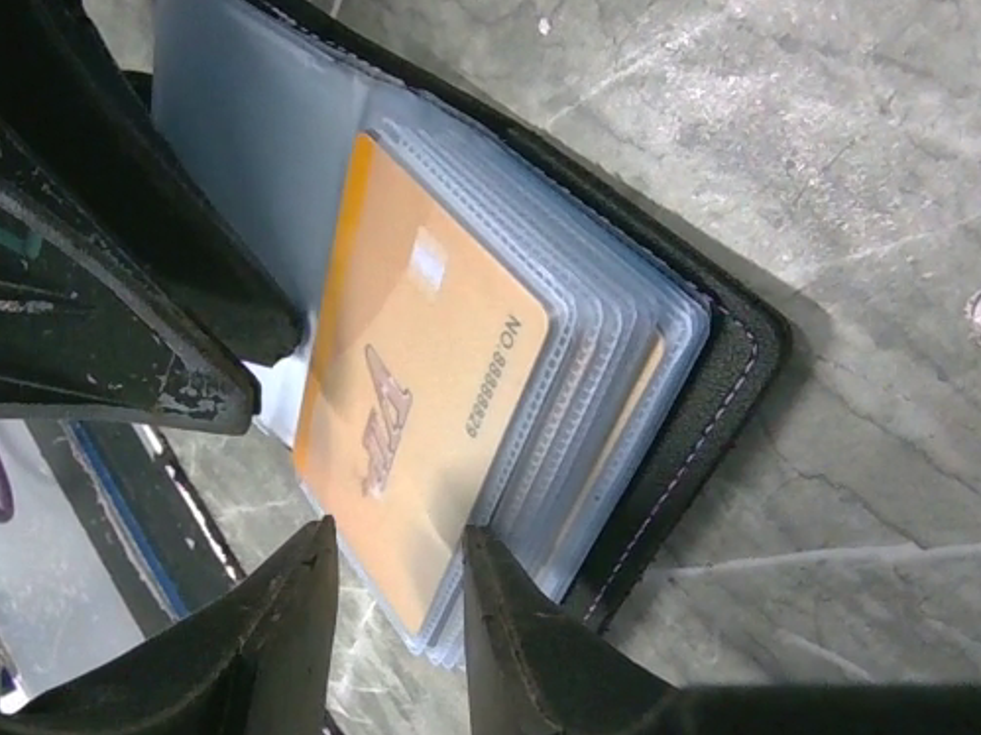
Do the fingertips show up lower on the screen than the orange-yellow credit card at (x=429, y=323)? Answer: Yes.
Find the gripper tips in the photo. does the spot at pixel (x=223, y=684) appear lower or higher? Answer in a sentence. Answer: In the photo, the spot at pixel (x=223, y=684) appears lower than the gripper tips.
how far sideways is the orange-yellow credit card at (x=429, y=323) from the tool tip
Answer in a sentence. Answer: Laterally, the orange-yellow credit card at (x=429, y=323) lies away from the gripper tips by 0.6 centimeters to the right.
